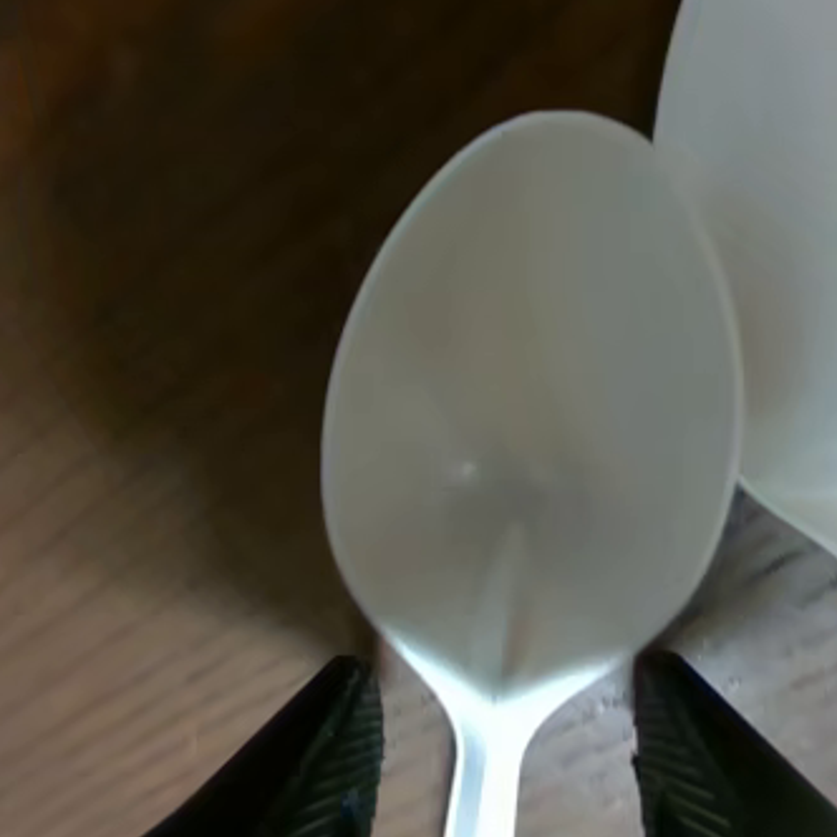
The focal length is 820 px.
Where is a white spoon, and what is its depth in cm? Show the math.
Pixel: (533, 422)
Endpoints: (323, 495), (729, 495)
Size in pixels = 729 − 323 = 406 px
Actual size ≈ 4.2 cm
Depth = focal length × actual size / size in pixels = 820 × 4.2 / 406 = 8.5 cm
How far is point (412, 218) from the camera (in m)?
0.07
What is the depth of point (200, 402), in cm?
8.5
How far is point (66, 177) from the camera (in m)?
0.08
